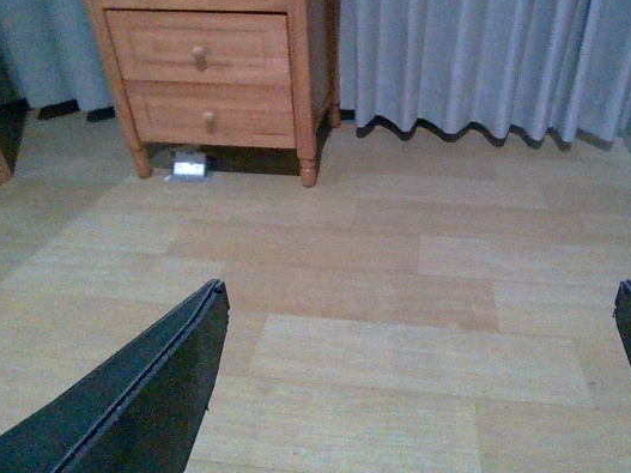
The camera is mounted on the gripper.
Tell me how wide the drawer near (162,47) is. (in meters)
0.142 m
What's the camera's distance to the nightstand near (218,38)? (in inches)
37.6 in
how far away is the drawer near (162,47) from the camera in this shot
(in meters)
0.972 m
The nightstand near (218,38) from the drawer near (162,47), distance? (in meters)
0.124 m
